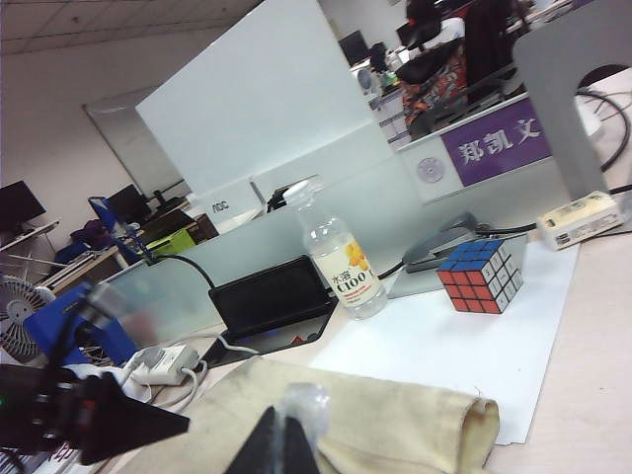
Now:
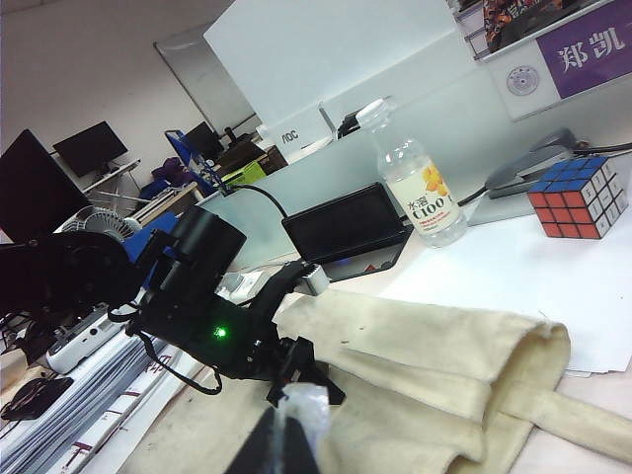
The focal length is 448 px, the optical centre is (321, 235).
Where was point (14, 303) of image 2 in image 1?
moved
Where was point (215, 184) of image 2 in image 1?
[140, 251]
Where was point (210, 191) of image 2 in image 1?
[134, 259]
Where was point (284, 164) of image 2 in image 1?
[214, 233]
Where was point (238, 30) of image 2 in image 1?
[171, 105]
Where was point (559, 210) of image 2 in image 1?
[464, 287]
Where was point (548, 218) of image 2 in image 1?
[456, 294]
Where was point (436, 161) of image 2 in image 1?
[358, 237]
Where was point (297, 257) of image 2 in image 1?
[224, 328]
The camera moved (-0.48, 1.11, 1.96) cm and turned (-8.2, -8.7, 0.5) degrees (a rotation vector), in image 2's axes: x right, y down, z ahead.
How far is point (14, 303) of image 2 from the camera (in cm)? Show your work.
Same point in image 1: it moved, so can't triangulate
Estimated depth ≈ 32.8 cm
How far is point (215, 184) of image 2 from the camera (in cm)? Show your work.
Same point in image 1: (140, 251)
Lens distortion: small
With the camera's turn undone = (140, 251) rotated by (8.2, 8.7, -0.5) degrees = (214, 189)
Shift in y = 189 - 184 = 5 px, too small to triangulate
Estimated depth ≈ 110.2 cm
